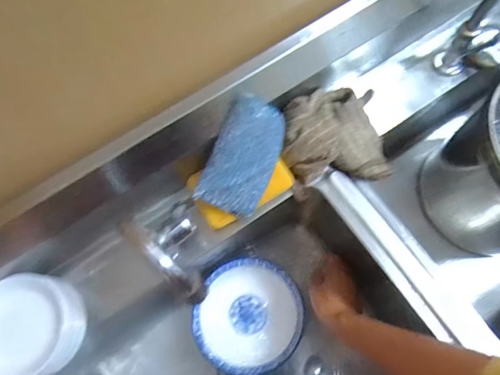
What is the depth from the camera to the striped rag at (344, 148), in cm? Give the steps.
Edges: (342, 87), (373, 180)
Actual size parallel to the image plane ≈ 11.7 cm
Size in pixels = √((373 - 342)² + (180 - 87)²) = 98 px
Focal length ≈ 390 px
Depth = focal length × actual size / size in pixels = 390 × 11.7 / 98 = 46.6 cm
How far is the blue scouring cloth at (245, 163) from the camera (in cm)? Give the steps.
Edges: (269, 103), (222, 209)
Actual size parallel to the image plane ≈ 12.9 cm
Size in pixels = √((269 - 222)² + (209 - 103)²) = 116 px
Depth = focal length × actual size / size in pixels = 390 × 12.9 / 116 = 43.4 cm
